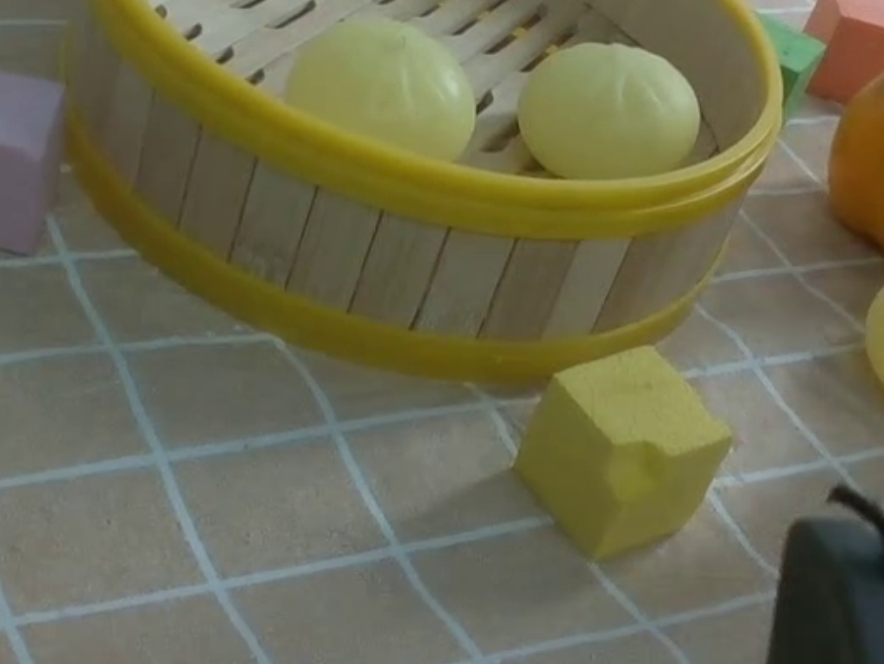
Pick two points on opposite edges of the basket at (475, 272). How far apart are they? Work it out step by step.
Physical size ≈ 19.0 cm
Edge pixels: (90, 2), (738, 205)
Apparent size = √((738 - 90)² + (205 - 2)²) = 679 px
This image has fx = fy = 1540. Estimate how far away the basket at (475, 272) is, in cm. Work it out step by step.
Depth = focal length · physical size / apparent size = 1540 · 19.0 / 679 = 43.1 cm
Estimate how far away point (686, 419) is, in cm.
38.5
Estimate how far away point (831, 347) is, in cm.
48.8
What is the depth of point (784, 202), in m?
0.552
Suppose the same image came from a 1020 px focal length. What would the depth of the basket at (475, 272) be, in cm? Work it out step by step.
Depth = focal length · physical size / apparent size = 1020 · 19.0 / 679 = 28.5 cm
